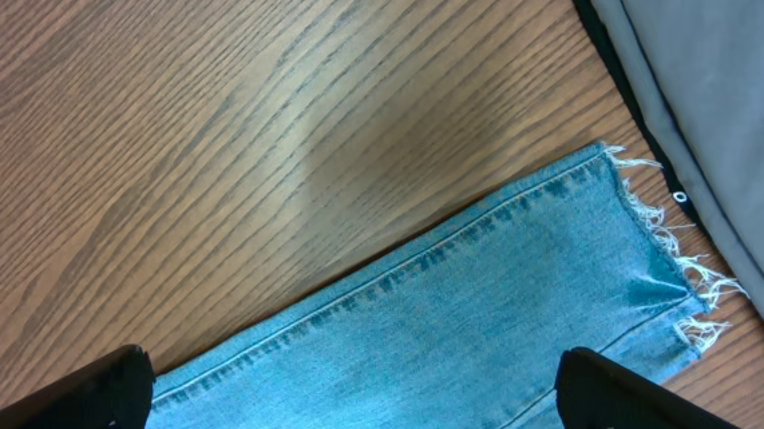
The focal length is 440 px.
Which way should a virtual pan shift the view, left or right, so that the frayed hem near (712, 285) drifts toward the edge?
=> left
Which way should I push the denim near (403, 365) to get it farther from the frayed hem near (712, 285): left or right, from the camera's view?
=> left
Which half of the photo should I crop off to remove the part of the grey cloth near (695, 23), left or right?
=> right
